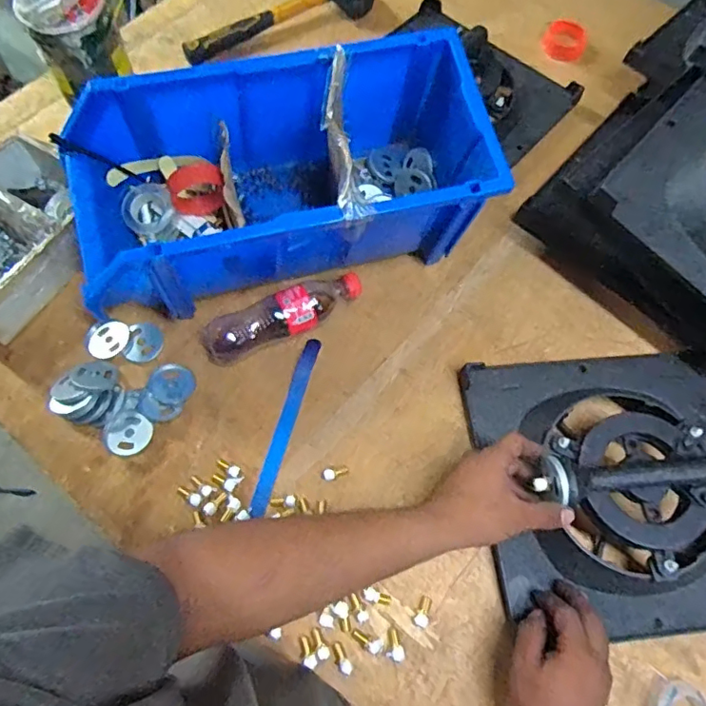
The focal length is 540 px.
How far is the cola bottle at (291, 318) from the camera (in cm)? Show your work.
Edges: (203, 348), (360, 280)
Physical span ≈ 20.1 cm
Span in pixels = √((360 - 203)² + (348 - 280)²) = 171 px
Depth = focal length × physical span / span in pixels = 540 × 20.1 / 171 = 63.5 cm
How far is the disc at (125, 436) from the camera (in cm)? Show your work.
Edges: (102, 433), (154, 433)
Physical span ≈ 5.6 cm
Span in pixels = 154 - 102 = 52 px
Depth = focal length × physical span / span in pixels = 540 × 5.6 / 52 = 58.2 cm
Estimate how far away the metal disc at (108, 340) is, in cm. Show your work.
Edges: (85, 340), (129, 340)
Physical span ≈ 5.2 cm
Span in pixels = 129 - 85 = 44 px
Depth = focal length × physical span / span in pixels = 540 × 5.2 / 44 = 63.8 cm
